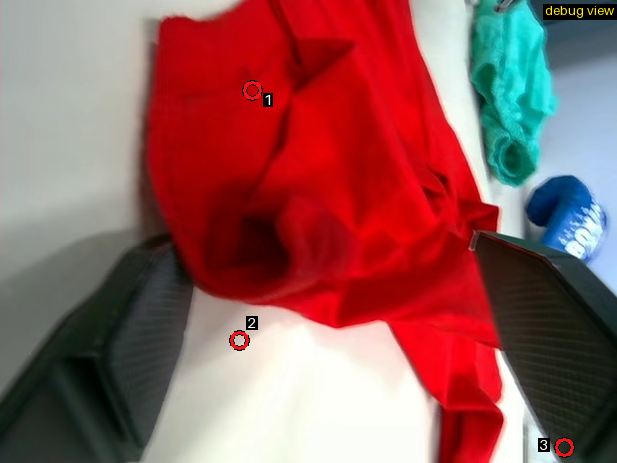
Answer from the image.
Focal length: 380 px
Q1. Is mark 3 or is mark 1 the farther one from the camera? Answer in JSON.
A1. {"result": "mark 1"}

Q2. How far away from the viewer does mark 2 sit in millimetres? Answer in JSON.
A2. {"result_mm": 104}

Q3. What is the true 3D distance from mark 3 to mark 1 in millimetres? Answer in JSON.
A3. {"result_mm": 110}

